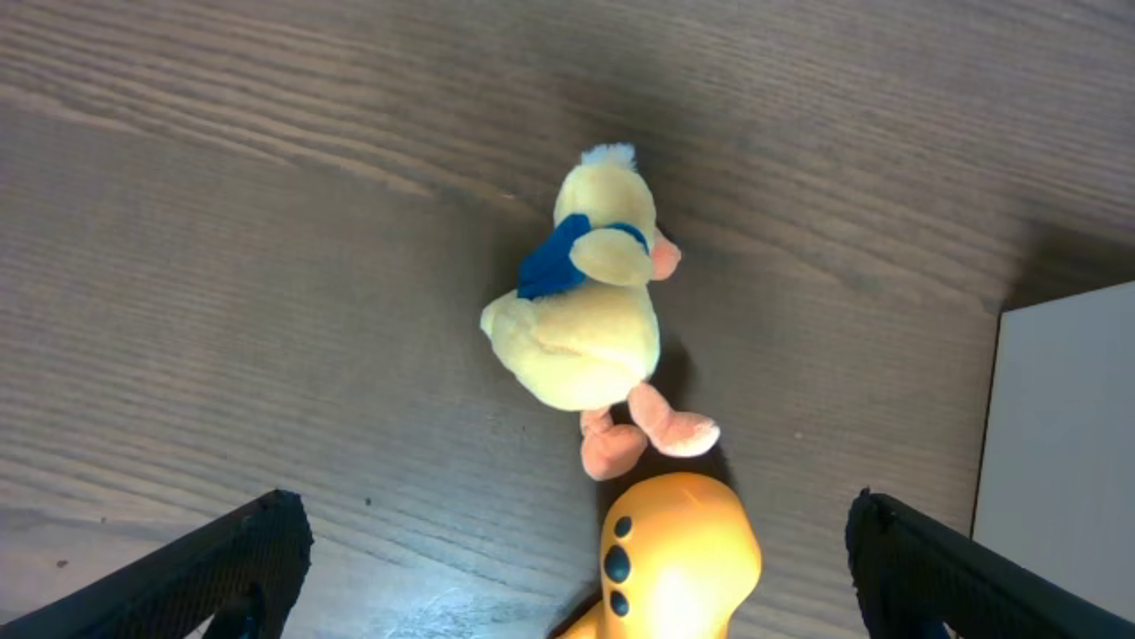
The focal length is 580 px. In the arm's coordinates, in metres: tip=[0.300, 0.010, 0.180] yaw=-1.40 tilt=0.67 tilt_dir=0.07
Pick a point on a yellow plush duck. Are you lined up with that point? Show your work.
Yellow plush duck: pixel (570, 327)
Going straight down, the gripper lands at: (537, 472)
Offset right in the picture ≈ 0.010 m
Offset up in the picture ≈ 0.058 m
Picture right, in the arm's axes = (cos(yaw), sin(yaw)) = (cos(-1.40), sin(-1.40)) = (0.170, -0.985)
Picture up, in the arm's axes = (-sin(yaw), cos(yaw)) = (0.985, 0.170)
Move = offset right × picture right + offset up × picture up = 0.010 × (0.170, -0.985) + 0.058 × (0.985, 0.170) = (0.059, 0.000) m
New position = tip + move = (0.300, 0.010) + (0.059, 0.000) = (0.359, 0.010) m
Length of the move = √(0.059² + 0.000²) = 0.059 m
Lined up (within 0.02 m)? 0.059 ≥ 0.02, so no
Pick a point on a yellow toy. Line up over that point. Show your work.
Yellow toy: pixel (680, 567)
Going straight down, the gripper lands at: (537, 472)
Offset right in the picture ≈ 0.053 m
Offset up in the picture ≈ -0.033 m
Picture right, in the arm's axes = (cos(yaw), sin(yaw)) = (cos(-1.40), sin(-1.40)) = (0.170, -0.985)
Picture up, in the arm's axes = (-sin(yaw), cos(yaw)) = (0.985, 0.170)
Move = offset right × picture right + offset up × picture up = 0.053 × (0.170, -0.985) + (-0.033) × (0.985, 0.170) = (-0.023, -0.058) m
New position = tip + move = (0.300, 0.010) + (-0.023, -0.058) = (0.277, -0.048) m
Length of the move = √((-0.023)² + (-0.058)²) = 0.062 m
Lined up to begin with (within 0.02 m)? 0.062 ≥ 0.02, so no
